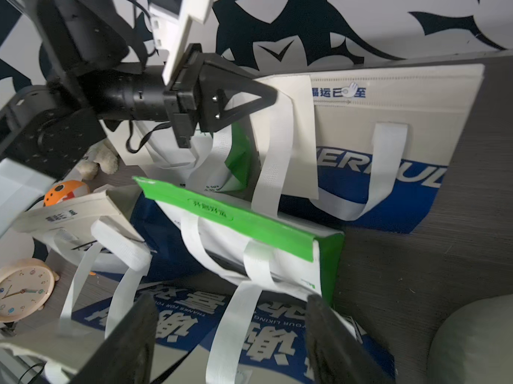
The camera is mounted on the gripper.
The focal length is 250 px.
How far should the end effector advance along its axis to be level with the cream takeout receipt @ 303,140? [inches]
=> 7.3 in.
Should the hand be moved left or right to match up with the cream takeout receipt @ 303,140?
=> Right.
